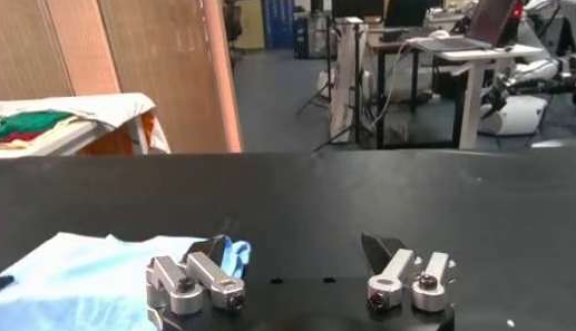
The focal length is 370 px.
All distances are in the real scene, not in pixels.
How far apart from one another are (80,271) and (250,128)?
10.038ft

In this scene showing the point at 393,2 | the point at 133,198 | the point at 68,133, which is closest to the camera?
the point at 133,198

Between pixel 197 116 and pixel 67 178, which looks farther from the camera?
pixel 197 116

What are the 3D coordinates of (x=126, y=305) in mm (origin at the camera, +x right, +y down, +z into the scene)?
(-154, 133, 344)

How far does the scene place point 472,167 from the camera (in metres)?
0.603

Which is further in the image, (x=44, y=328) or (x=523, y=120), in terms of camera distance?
(x=523, y=120)

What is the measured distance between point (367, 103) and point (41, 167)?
2117 mm

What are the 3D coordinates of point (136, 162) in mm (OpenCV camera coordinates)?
(-309, -7, 736)

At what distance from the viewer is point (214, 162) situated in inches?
27.78

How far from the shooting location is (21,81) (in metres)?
2.119

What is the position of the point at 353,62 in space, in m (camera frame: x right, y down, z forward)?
(0.438, -0.687, 2.451)

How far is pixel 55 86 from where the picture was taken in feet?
7.185

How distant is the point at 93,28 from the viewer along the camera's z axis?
6.045 feet

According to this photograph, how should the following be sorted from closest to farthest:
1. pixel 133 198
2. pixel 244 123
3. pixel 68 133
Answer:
pixel 133 198, pixel 68 133, pixel 244 123

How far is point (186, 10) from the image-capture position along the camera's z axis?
6.237 ft

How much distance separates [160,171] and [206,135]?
1.559 meters

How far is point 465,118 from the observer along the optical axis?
1746 millimetres

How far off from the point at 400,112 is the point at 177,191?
315.1 centimetres

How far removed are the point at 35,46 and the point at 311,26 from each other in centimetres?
447.9

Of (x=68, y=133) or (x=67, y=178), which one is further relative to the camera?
(x=68, y=133)

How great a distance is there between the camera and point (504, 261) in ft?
1.340

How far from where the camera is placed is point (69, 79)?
7.225 ft

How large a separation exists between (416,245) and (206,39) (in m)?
1.839
